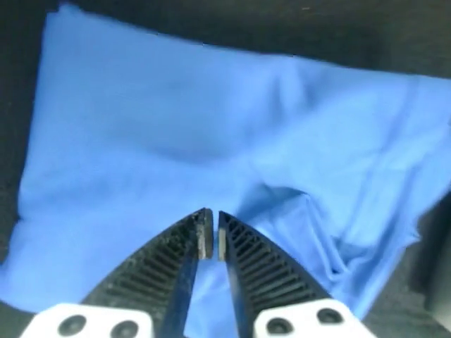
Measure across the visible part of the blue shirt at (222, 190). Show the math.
Physical size ≈ 20.7 cm
Edges: (27, 154), (415, 226)
Apparent size = √((415 − 27)² + (226 − 154)²) = 395 px
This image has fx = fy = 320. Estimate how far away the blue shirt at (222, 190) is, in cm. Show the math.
Depth = focal length × physical size ÷ apparent size = 320 × 20.7 ÷ 395 = 16.8 cm
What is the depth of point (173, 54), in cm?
15.4
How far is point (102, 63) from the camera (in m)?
0.156
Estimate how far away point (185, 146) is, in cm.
16.4
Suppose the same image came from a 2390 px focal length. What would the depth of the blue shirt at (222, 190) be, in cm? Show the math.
Depth = focal length × physical size ÷ apparent size = 2390 × 20.7 ÷ 395 = 125.2 cm
